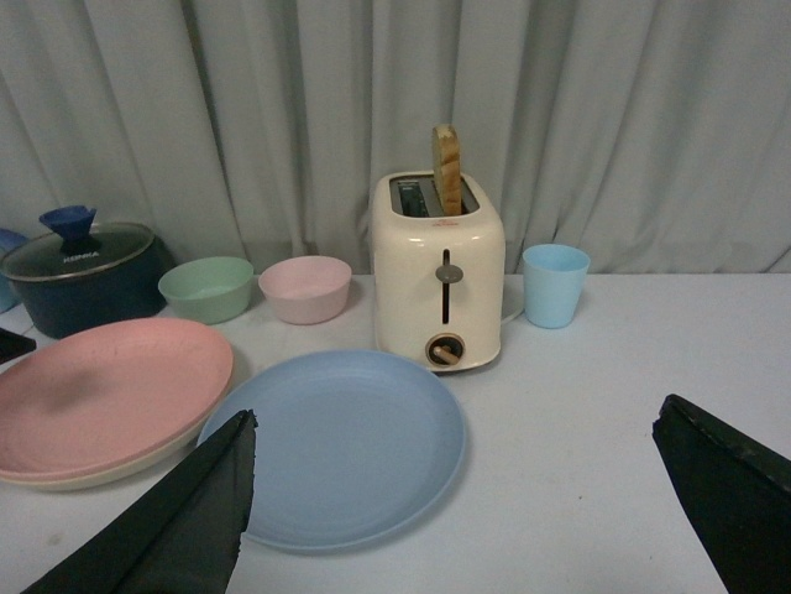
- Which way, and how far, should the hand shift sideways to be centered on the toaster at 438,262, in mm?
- right: 28 mm
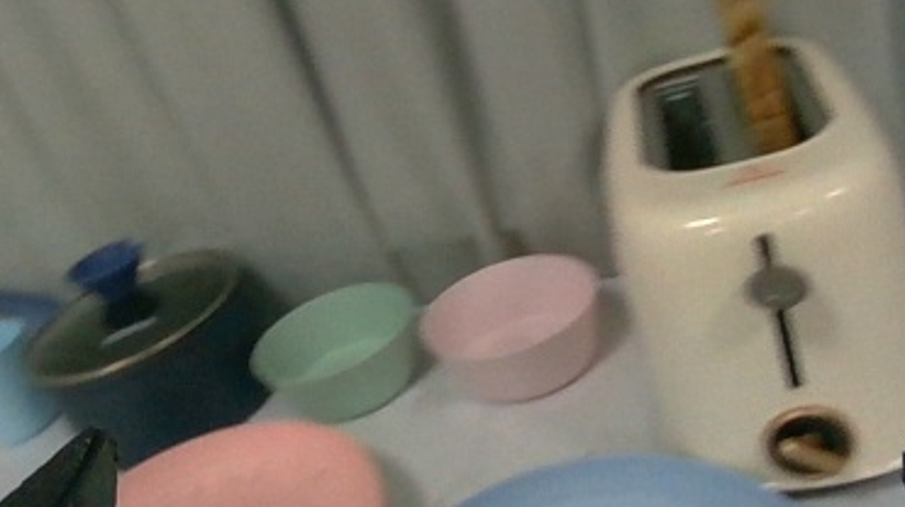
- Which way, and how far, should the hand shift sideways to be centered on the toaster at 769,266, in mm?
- right: 146 mm
